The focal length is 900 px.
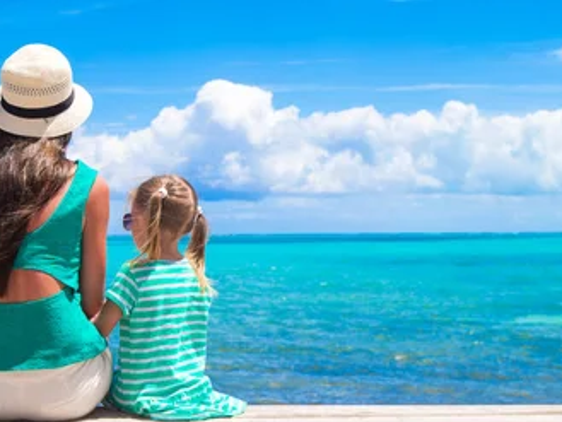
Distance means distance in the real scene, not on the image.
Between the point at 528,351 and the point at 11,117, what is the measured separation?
1507 centimetres

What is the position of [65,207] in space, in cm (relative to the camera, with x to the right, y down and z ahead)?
(-94, -1, 385)

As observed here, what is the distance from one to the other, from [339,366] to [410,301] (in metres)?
14.8

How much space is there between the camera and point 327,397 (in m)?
12.4

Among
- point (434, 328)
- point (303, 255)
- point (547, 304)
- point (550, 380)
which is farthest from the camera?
point (303, 255)

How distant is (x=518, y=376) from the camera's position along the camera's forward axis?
1455 centimetres

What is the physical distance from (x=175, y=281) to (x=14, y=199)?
0.86m

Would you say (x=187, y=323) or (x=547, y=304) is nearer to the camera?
(x=187, y=323)

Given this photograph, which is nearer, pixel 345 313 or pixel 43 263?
pixel 43 263

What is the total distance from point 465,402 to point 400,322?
1031 cm

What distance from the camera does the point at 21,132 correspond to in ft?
13.1

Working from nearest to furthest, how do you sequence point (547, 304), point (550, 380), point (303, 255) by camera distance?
point (550, 380) → point (547, 304) → point (303, 255)

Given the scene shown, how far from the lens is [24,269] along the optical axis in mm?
3830

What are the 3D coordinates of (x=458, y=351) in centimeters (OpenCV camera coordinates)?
(335, 265, 1729)

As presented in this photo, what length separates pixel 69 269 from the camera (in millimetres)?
3937

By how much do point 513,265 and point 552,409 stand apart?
52.8 metres

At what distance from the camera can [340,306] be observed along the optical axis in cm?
2720

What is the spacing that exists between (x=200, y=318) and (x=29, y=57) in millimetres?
1474

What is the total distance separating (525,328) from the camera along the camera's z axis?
71.4 ft

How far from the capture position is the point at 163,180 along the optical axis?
4.26 m

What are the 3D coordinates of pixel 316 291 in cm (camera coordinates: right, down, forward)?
(133, 300, 3374)

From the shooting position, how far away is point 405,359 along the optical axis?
631 inches
